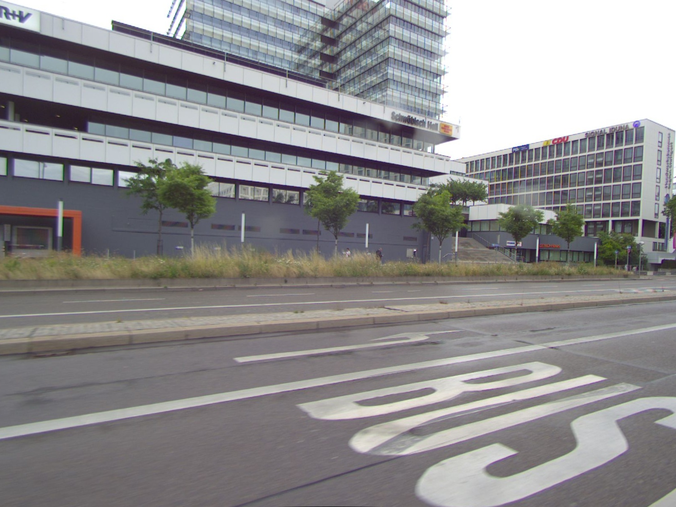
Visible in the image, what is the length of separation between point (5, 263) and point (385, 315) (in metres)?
15.1

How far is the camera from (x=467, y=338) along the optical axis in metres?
7.72

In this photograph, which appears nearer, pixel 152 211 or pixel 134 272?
pixel 134 272

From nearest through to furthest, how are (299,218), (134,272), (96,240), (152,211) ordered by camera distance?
1. (134,272)
2. (96,240)
3. (152,211)
4. (299,218)

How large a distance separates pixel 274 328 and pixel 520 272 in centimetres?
2819

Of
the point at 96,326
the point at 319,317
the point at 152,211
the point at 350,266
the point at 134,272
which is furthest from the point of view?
the point at 152,211

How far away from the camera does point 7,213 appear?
31.6 meters

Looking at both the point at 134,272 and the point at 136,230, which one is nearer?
the point at 134,272

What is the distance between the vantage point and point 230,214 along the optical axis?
41088 millimetres

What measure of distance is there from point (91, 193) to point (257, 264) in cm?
2224

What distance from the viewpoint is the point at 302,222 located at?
45313 millimetres

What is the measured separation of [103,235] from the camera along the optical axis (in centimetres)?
3516

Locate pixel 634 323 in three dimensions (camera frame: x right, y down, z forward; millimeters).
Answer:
(7228, 1625, 10223)

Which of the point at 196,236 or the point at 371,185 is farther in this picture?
the point at 371,185

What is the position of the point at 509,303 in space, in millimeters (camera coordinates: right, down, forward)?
(4864, 1373, 11863)

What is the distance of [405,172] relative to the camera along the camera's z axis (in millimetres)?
56901

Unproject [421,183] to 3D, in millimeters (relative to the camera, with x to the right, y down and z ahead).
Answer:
(10476, -8431, 52667)

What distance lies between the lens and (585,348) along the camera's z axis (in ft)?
23.0

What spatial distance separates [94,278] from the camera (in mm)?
16638

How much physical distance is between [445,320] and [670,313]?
727 centimetres

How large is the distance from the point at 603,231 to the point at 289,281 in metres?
73.6

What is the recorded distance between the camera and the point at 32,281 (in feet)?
50.9

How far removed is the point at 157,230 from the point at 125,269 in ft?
55.7
